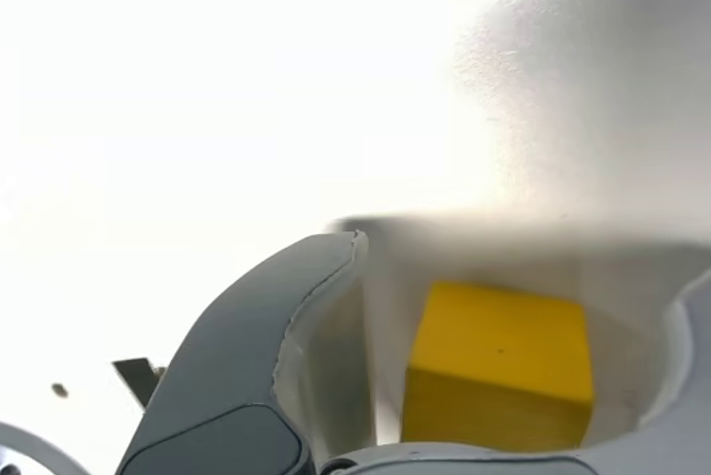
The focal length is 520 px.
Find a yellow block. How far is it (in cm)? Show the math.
Location: (500, 361)
Endpoints: (410, 360), (591, 378)
Span in pixels = sqrt((591 - 410)^2 + (378 - 360)^2) = 182 px
Physical span: about 4.0 cm
Distance = focal length * physical span / span in pixels = 520 * 4.0 / 182 = 11.4 cm
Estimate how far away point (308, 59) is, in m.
0.127
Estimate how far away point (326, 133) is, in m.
0.135
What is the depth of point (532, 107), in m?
0.119
